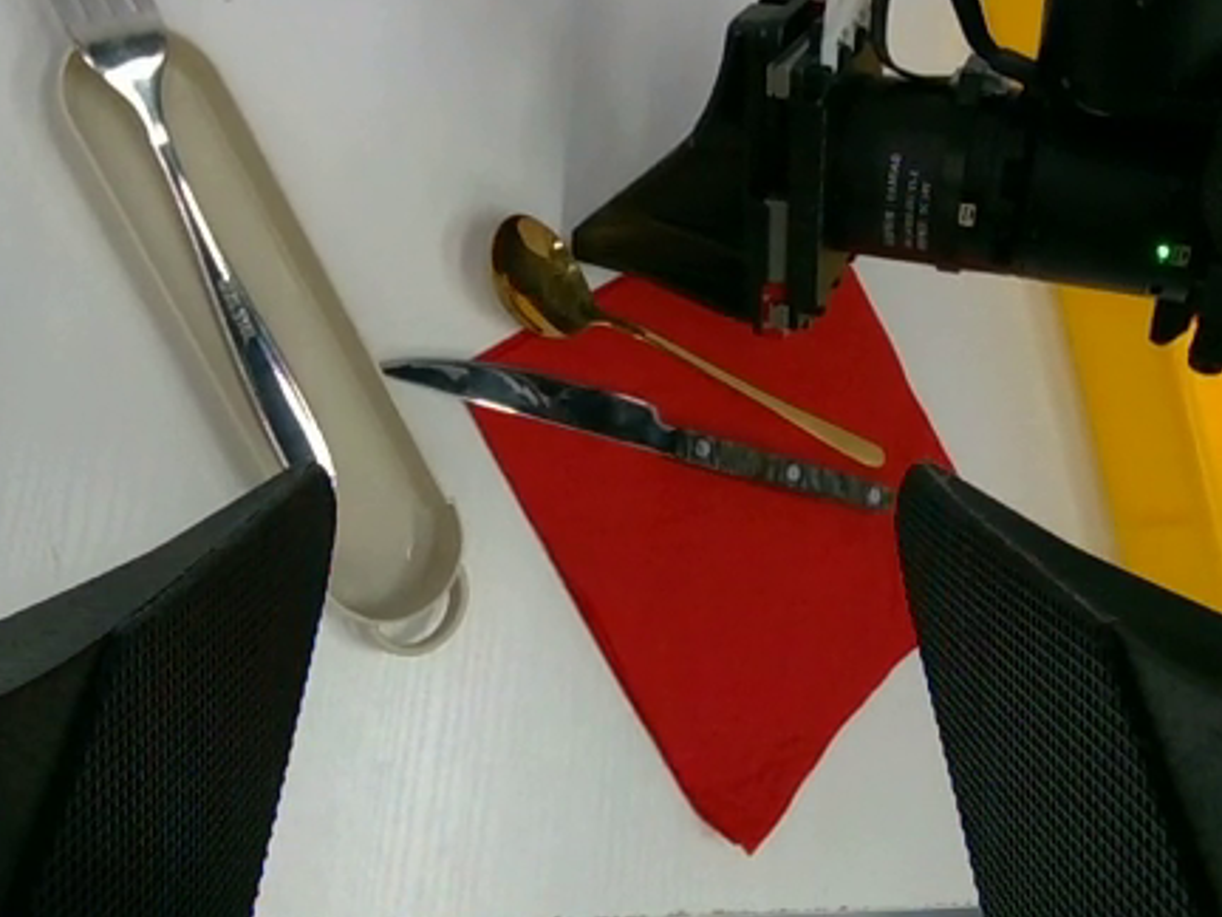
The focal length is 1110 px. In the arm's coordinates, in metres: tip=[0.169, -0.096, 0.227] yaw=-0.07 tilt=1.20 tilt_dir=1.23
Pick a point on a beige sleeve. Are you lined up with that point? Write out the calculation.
Beige sleeve: pixel (338, 425)
Spot straight below the gripper: (203, 576)
Gap right in the picture ≈ 0.036 m
Gap up in the picture ≈ 0.048 m
Picture right, in the arm's axes = (cos(yaw), sin(yaw)) = (cos(-0.07), sin(-0.07)) = (0.998, -0.070)
Picture up, in the arm's axes = (-sin(yaw), cos(yaw)) = (0.070, 0.998)
Move = gap right × picture right + gap up × picture up = 0.036 × (0.998, -0.070) + 0.048 × (0.070, 0.998) = (0.039, 0.045) m
New position = tip + move = (0.169, -0.096) + (0.039, 0.045) = (0.208, -0.051) m
Distance to move = √(0.039² + 0.045²) = 0.060 m
Lined up (within 0.02 m)? 0.060 ≥ 0.02, so no
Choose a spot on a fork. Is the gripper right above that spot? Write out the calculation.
Fork: pixel (210, 250)
Spot straight below the gripper: (203, 576)
Gap right in the picture ≈ -0.008 m
Gap up in the picture ≈ 0.096 m
Picture right, in the arm's axes = (cos(yaw), sin(yaw)) = (cos(-0.07), sin(-0.07)) = (0.998, -0.070)
Picture up, in the arm's axes = (-sin(yaw), cos(yaw)) = (0.070, 0.998)
Move = gap right × picture right + gap up × picture up = -0.008 × (0.998, -0.070) + 0.096 × (0.070, 0.998) = (-0.001, 0.096) m
New position = tip + move = (0.169, -0.096) + (-0.001, 0.096) = (0.168, 0.000) m
Distance to move = √((-0.001)² + 0.096²) = 0.096 m
Lined up (within 0.02 m)? 0.096 ≥ 0.02, so no
